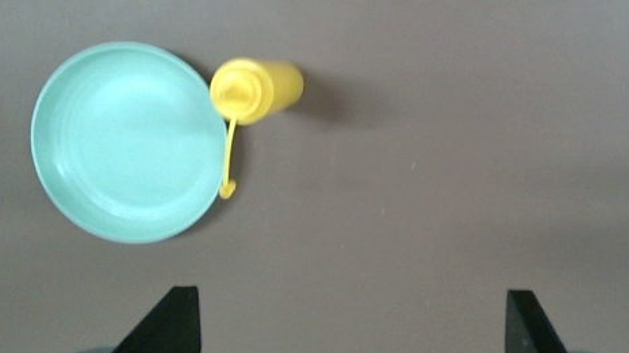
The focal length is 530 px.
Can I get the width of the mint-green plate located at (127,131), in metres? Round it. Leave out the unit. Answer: 0.19
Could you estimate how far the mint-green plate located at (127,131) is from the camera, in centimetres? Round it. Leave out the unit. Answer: 53
